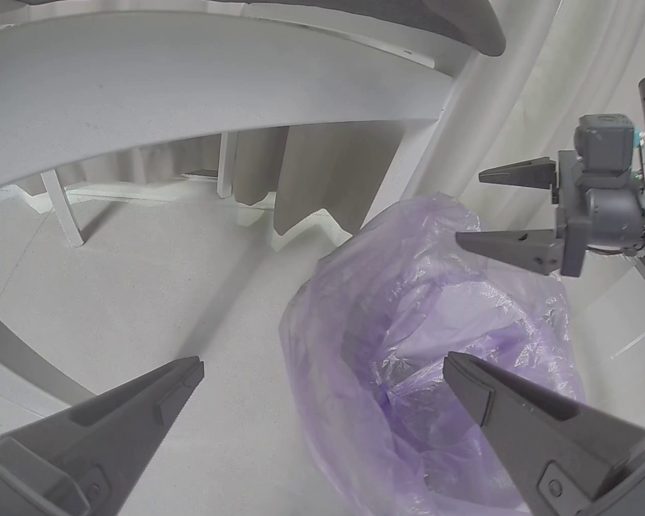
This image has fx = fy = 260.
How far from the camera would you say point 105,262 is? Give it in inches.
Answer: 15.0in.
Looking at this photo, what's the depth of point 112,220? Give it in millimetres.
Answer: 439mm.
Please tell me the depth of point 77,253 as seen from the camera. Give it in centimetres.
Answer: 36.9cm.
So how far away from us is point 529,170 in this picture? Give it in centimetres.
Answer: 18.0cm.
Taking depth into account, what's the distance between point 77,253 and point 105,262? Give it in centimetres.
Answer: 6.6cm.
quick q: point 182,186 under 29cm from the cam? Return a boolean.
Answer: False
